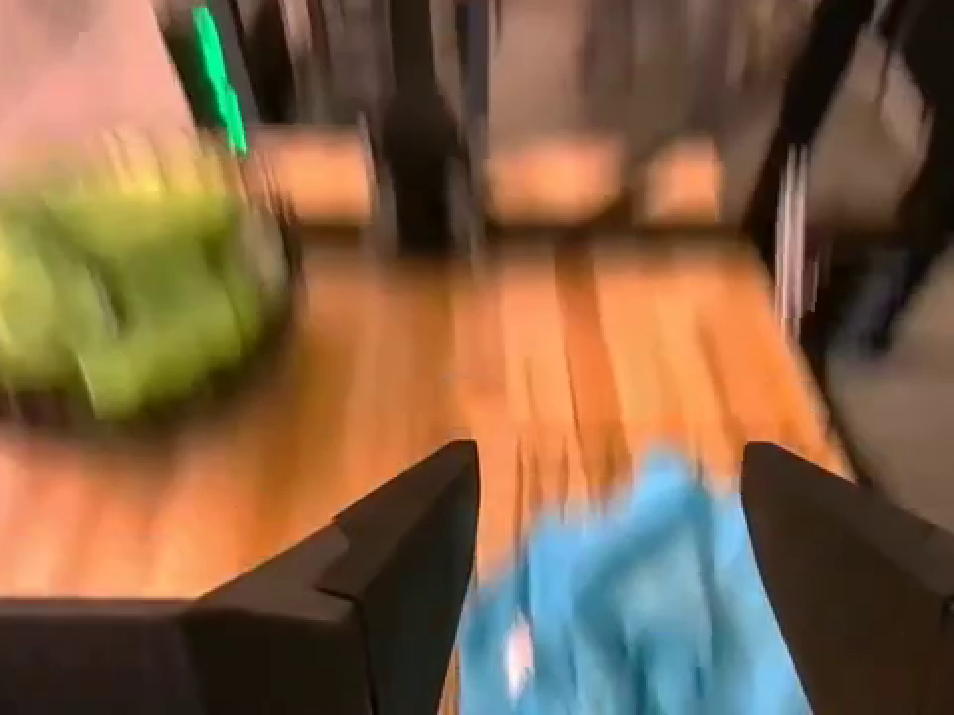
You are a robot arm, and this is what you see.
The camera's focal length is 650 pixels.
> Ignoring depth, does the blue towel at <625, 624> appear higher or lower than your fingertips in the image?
lower
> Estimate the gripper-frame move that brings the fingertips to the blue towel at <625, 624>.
25 millimetres right; 202 millimetres down; 188 millimetres forward
